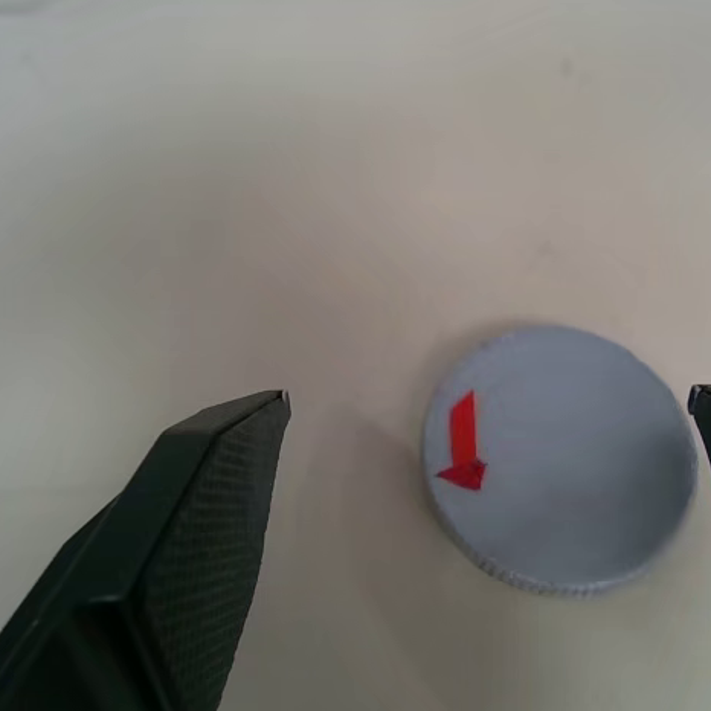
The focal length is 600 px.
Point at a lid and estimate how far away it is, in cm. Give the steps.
Pixel: (562, 455)
Endpoints: (452, 370), (659, 548)
Apparent span = sqrt((659 - 452)^2 + (548 - 370)^2) = 273 px
True span ≈ 4.9 cm
Distance from the camera = focal length * true span / apparent span = 600 * 4.9 / 273 = 10.8 cm
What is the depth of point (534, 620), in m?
0.102
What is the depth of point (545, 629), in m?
0.101
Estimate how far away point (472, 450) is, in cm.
11.1
